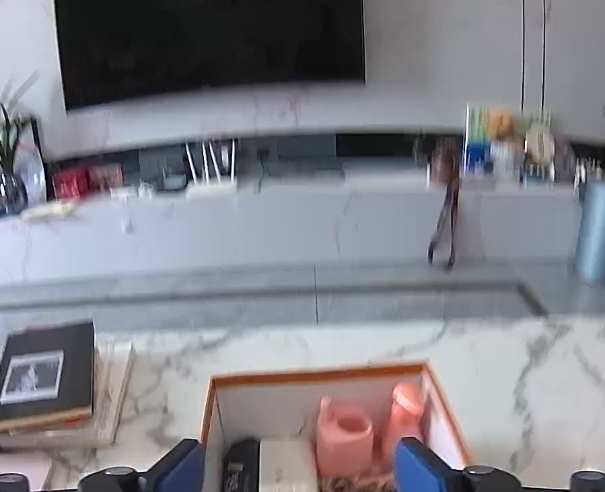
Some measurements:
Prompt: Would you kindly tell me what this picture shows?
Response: A slightly blurry view of a room shows an open box holding pink items and a stack of books in the foreground, with a long low cabinet and a dark wall-mounted screen behind.

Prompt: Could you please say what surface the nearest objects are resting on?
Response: They are on a white marble-patterned tabletop with grey veins.

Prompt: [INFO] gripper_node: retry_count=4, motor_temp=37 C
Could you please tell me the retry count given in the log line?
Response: 4 retries

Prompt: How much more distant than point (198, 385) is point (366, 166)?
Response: Around 1473 mm.

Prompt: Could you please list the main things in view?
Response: Open box, pink items, books, marble table, TV, cabinet

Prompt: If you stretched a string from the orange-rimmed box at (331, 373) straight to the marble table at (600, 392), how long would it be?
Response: Around 395 mm.

